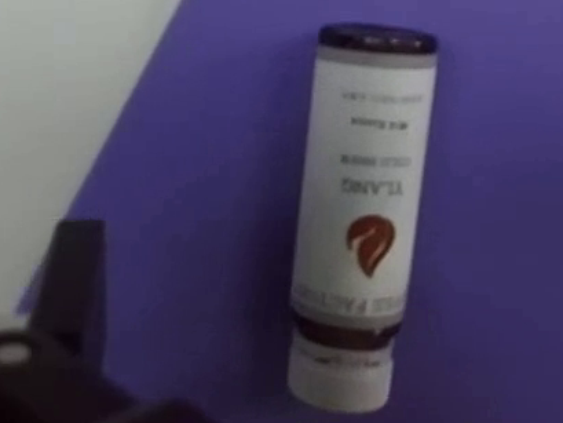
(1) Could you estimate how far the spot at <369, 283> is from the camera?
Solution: Maybe 20.4 cm.
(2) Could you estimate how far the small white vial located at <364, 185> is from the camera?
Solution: Maybe 19.8 cm.
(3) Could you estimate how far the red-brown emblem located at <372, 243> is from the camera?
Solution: Maybe 20.2 cm.
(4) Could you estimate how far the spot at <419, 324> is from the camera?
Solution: Maybe 23.0 cm.
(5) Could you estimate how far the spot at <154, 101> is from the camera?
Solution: Maybe 21.6 cm.
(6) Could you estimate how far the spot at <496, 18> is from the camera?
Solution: Maybe 21.3 cm.
